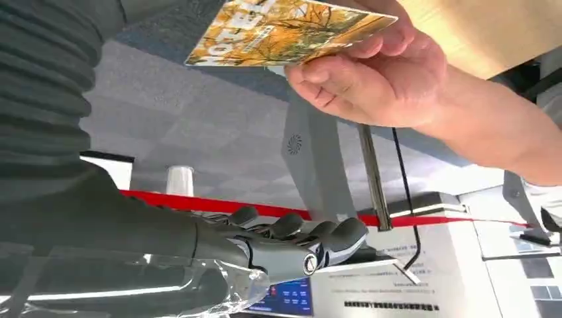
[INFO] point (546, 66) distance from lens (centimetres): 74
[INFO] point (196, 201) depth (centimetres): 84
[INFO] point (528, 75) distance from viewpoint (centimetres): 79
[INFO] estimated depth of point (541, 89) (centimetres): 72
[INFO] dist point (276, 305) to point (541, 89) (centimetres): 602
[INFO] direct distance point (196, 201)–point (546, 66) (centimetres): 101
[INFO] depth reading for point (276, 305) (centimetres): 581
